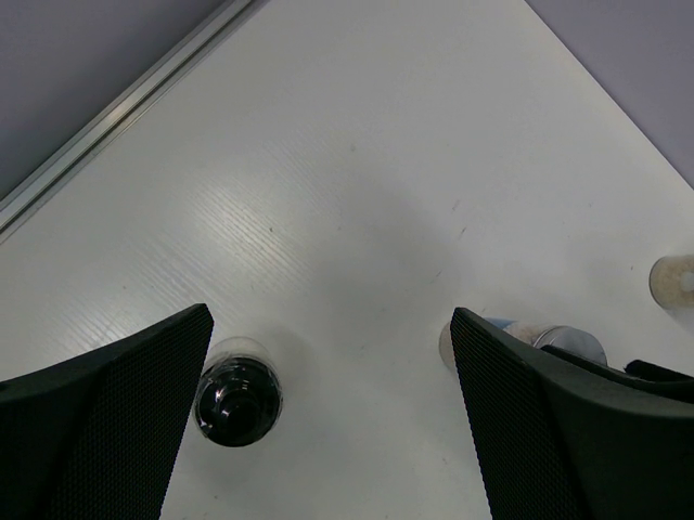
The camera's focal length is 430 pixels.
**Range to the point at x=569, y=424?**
The range from the camera to the point at x=569, y=424 is 7.2 cm.

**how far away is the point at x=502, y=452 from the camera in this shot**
The point at x=502, y=452 appears at a camera distance of 10.2 cm.

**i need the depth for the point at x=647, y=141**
The distance between the lens and the point at x=647, y=141 is 50.5 cm.

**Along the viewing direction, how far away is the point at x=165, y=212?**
The point at x=165, y=212 sits 36.9 cm from the camera.

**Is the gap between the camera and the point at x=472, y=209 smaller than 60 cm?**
yes

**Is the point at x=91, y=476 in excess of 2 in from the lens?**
yes

